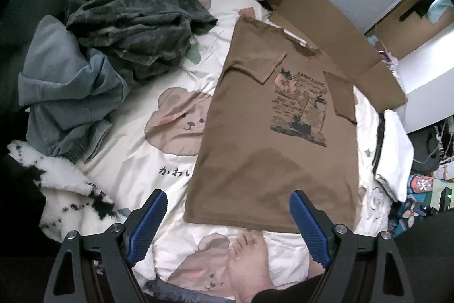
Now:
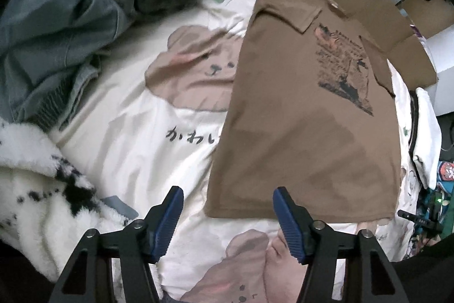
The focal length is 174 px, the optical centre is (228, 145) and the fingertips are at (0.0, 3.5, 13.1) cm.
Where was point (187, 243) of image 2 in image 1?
[172, 238]
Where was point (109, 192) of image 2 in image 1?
[123, 205]
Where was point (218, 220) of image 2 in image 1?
[193, 224]
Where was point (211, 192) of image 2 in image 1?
[187, 206]
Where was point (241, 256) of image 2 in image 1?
[210, 251]
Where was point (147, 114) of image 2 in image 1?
[147, 157]
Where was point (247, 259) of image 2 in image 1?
[214, 254]
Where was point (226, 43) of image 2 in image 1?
[199, 103]
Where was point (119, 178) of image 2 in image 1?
[129, 197]
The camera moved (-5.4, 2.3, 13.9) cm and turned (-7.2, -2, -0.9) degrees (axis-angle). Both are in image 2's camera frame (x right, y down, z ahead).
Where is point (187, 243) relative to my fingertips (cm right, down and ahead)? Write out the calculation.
Same point in image 1: (172, 238)
Lens distortion: too large to triangulate
Estimated depth ≈ 20.2 cm
Right of the camera ≈ -5.4 cm
Down from the camera ≈ 13.1 cm
Offset = (right, down, depth) − fingertips = (-5.4, 13.1, 20.2) − (0.0, 3.5, 13.1) = (-5.4, 9.6, 7.1) cm
Would the fingertips close on that exact spot? no
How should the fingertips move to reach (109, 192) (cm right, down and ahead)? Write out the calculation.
Same point in image 1: (123, 205)
Lens distortion: too large to triangulate
Estimated depth ≈ 18.8 cm
Right of the camera ≈ -15.9 cm
Down from the camera ≈ 6.3 cm
Offset = (right, down, depth) − fingertips = (-15.9, 6.3, 18.8) − (0.0, 3.5, 13.1) = (-15.9, 2.8, 5.7) cm
Would the fingertips close on that exact spot? no
